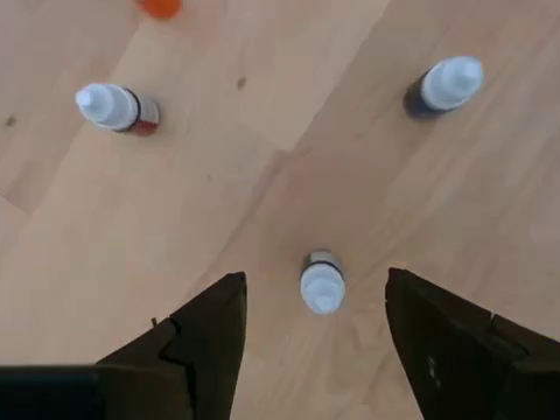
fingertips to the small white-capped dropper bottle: 3.9 cm
